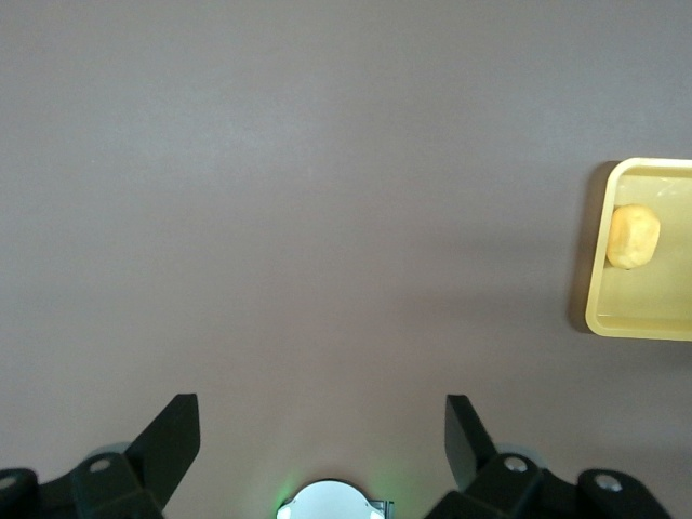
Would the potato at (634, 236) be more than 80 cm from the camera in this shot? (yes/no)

no

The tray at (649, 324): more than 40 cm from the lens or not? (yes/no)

yes

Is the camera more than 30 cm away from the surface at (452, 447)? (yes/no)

no

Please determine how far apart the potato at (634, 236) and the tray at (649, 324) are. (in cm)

15.1 cm

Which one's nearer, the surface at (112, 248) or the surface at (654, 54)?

the surface at (654, 54)

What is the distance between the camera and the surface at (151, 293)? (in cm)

66.5 cm

